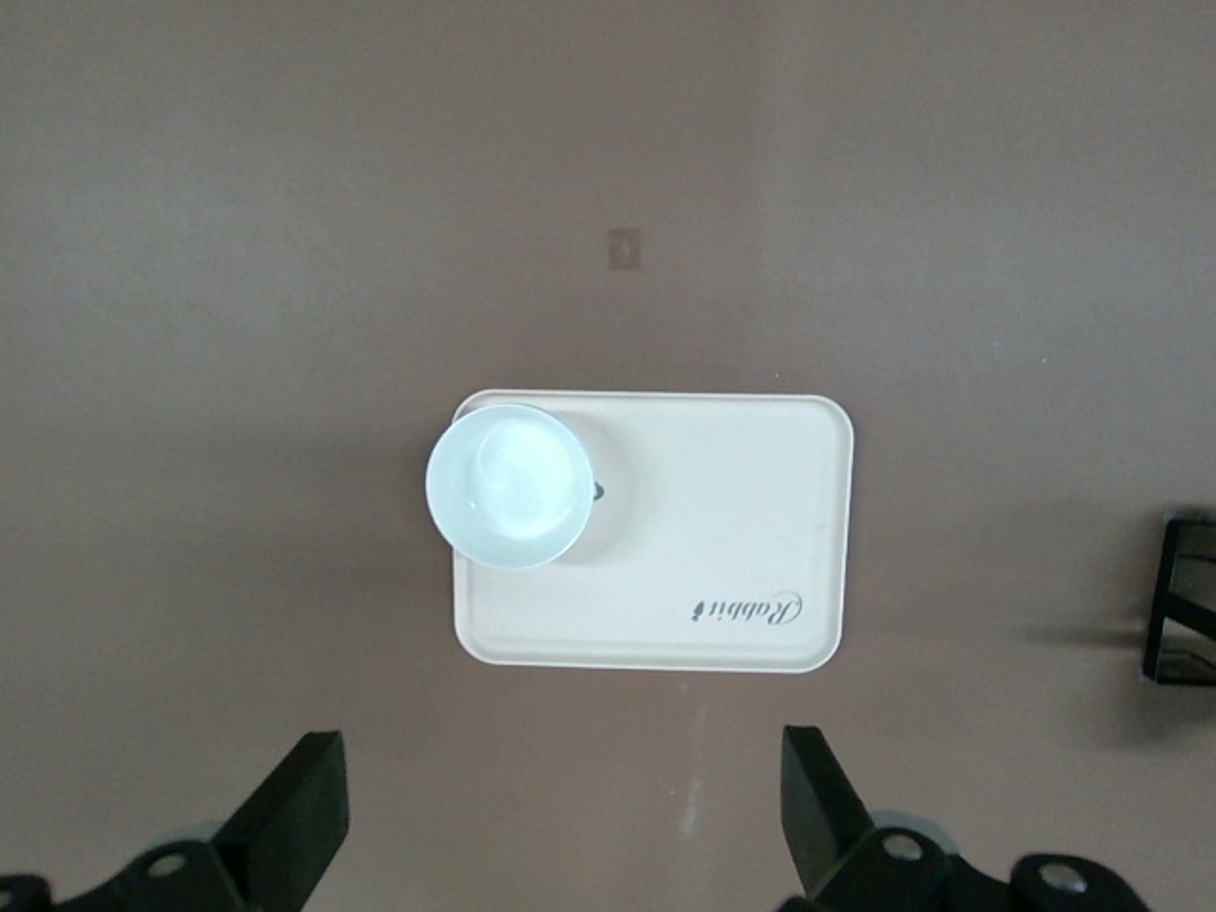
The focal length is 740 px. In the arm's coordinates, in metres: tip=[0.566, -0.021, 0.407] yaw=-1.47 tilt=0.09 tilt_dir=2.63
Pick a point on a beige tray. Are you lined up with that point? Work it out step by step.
Beige tray: at (721, 513)
Spot straight below the gripper: (628, 458)
Error right in the image: about 0.071 m
Error up in the image: about -0.044 m
Image right, in the arm's axes = (cos(yaw), sin(yaw)) = (cos(-1.47), sin(-1.47)) = (0.101, -0.995)
Image up, in the arm's axes = (-sin(yaw), cos(yaw)) = (0.995, 0.101)
Move = error right * image right + error up * image up = 0.071 * (0.101, -0.995) + (-0.044) * (0.995, 0.101) = (-0.037, -0.075) m
Goal = tip + move = (0.566, -0.021) + (-0.037, -0.075) = (0.529, -0.096) m
Distance to move = sqrt((-0.037)^2 + (-0.075)^2) = 0.084 m
Lined up (within 0.02 m)? 0.084 >= 0.02, so no
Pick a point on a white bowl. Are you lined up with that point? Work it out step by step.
White bowl: at (506, 489)
Spot straight below the gripper: (628, 458)
Error right in the image: about -0.092 m
Error up in the image: about -0.020 m
Image right, in the arm's axes = (cos(yaw), sin(yaw)) = (cos(-1.47), sin(-1.47)) = (0.101, -0.995)
Image up, in the arm's axes = (-sin(yaw), cos(yaw)) = (0.995, 0.101)
Move = error right * image right + error up * image up = -0.092 * (0.101, -0.995) + (-0.020) * (0.995, 0.101) = (-0.029, 0.090) m
Goal = tip + move = (0.566, -0.021) + (-0.029, 0.090) = (0.537, 0.069) m
Distance to move = sqrt((-0.029)^2 + 0.090^2) = 0.095 m
Lined up (within 0.02 m)? 0.095 >= 0.02, so no
